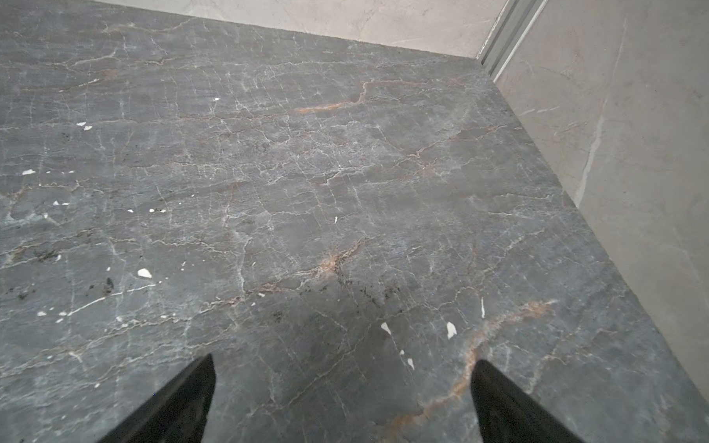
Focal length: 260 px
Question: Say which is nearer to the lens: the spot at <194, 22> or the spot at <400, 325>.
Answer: spot at <400, 325>

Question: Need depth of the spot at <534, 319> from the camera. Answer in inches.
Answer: 8.3

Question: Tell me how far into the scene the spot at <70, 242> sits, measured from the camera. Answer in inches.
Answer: 6.5

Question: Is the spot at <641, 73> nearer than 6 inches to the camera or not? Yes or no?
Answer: No.

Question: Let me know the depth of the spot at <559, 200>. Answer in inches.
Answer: 11.6

